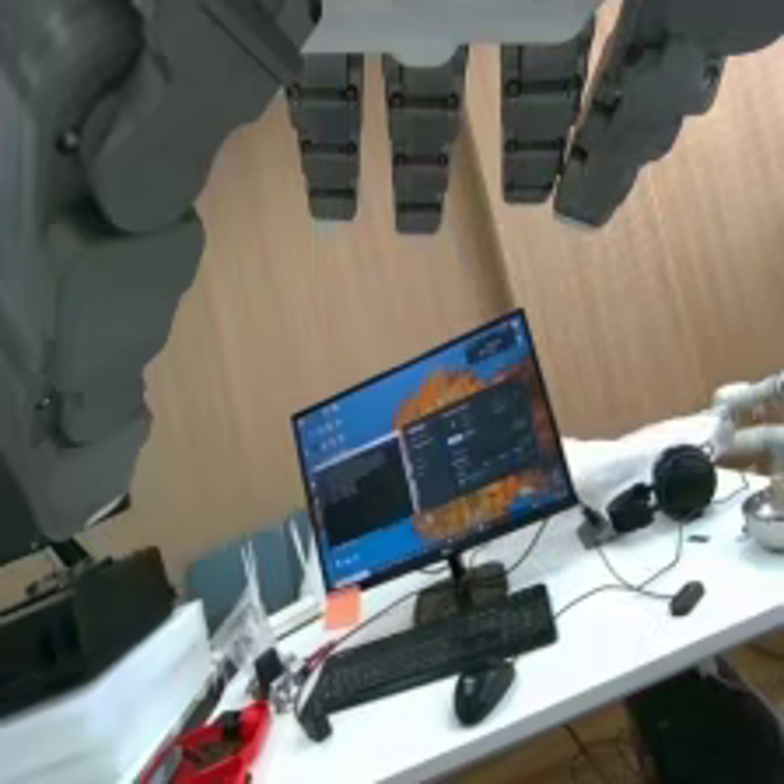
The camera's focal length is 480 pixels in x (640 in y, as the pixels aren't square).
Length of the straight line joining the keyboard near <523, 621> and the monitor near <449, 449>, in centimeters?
Approximately 31.1 centimeters.
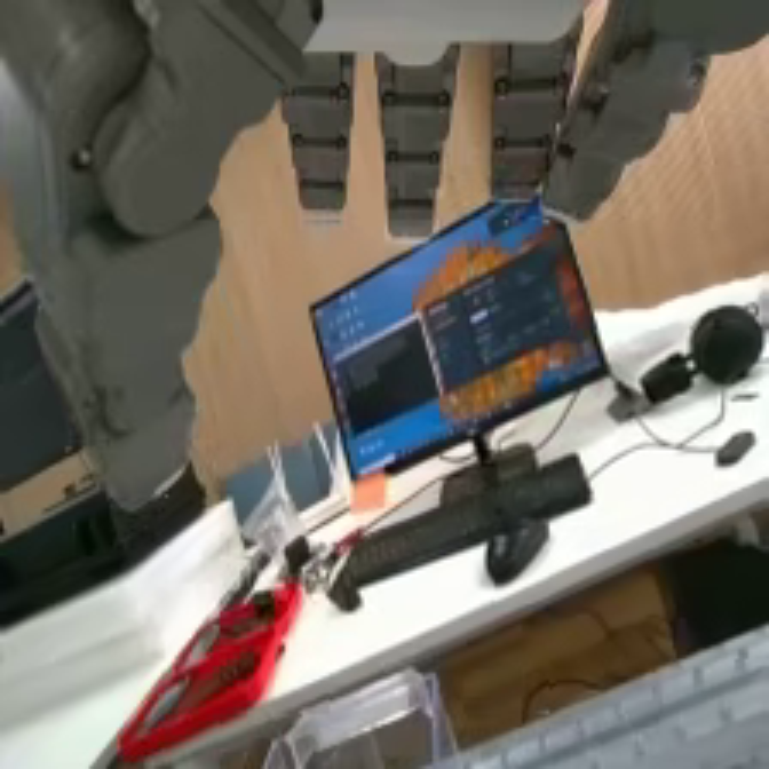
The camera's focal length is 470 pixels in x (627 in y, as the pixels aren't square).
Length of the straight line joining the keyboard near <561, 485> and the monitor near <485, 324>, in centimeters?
Approximately 30.6 centimeters.
